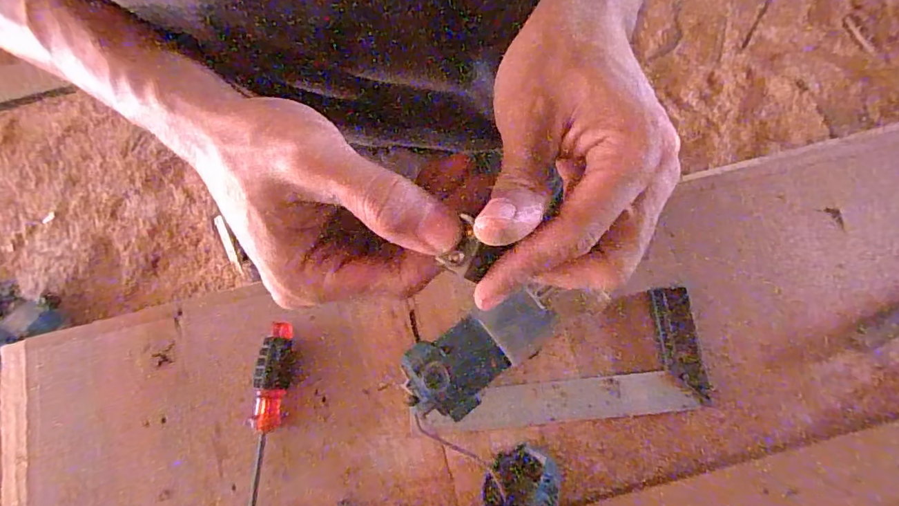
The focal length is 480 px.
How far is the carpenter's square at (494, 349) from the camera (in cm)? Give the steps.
Opposite edges: (403, 369), (698, 340)
Actual size ≈ 30.9 cm
Size in the image = √((698 - 403)² + (369 - 340)²) = 296 px
Depth = focal length × actual size / size in the image = 480 × 30.9 / 296 = 50.1 cm
